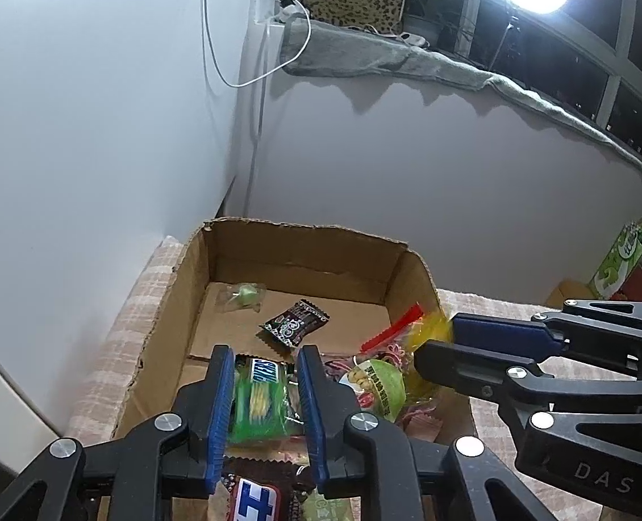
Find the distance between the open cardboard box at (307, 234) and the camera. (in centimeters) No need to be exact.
Around 26 cm
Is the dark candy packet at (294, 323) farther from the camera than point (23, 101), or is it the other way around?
The dark candy packet at (294, 323)
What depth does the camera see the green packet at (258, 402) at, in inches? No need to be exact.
Around 6 in
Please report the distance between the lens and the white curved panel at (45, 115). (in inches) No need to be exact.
Around 5 in
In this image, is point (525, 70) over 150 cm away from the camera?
No
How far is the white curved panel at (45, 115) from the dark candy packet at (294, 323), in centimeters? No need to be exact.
Around 21 cm
